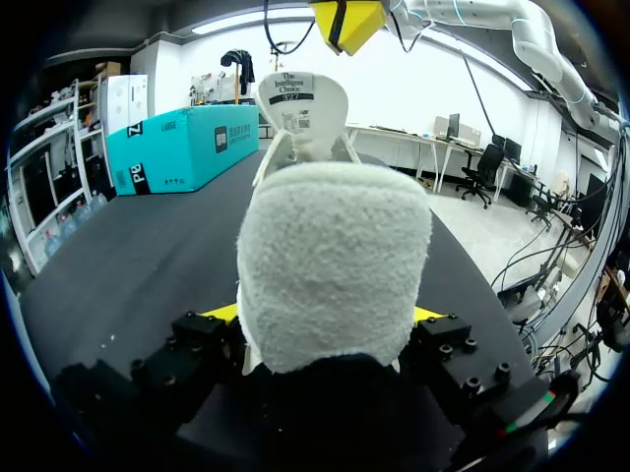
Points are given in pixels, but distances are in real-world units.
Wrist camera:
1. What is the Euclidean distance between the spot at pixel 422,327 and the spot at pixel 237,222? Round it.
Looks like 0.23 metres.
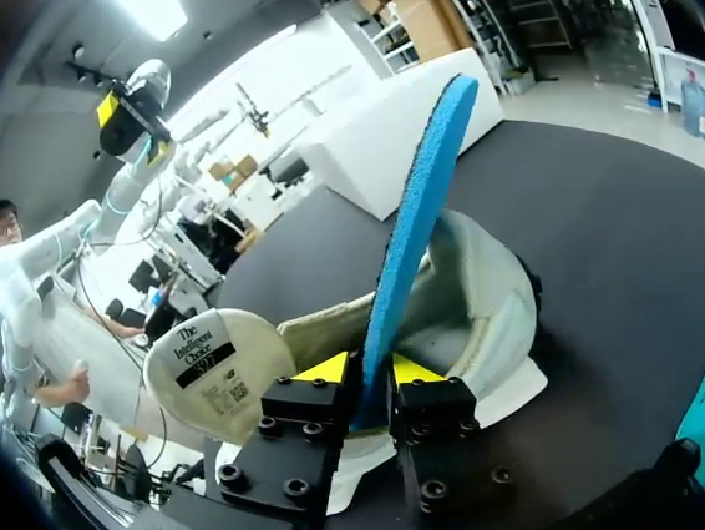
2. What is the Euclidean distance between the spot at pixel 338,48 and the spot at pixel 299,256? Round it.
Looks like 4.78 metres.
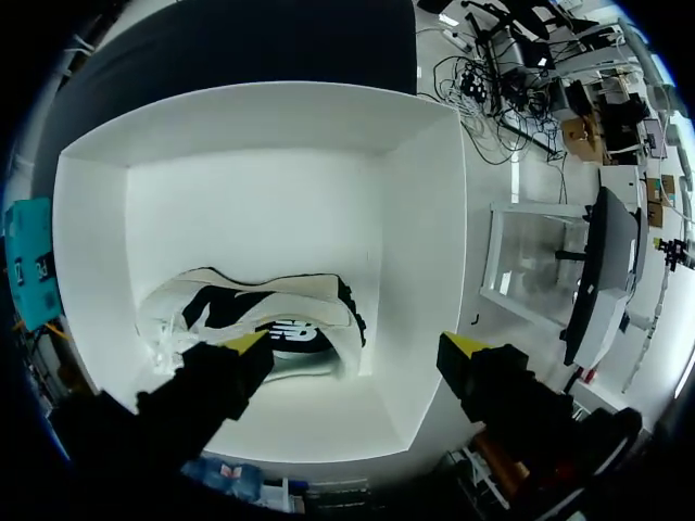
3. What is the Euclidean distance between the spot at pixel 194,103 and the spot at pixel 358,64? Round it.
Looks like 0.22 metres.
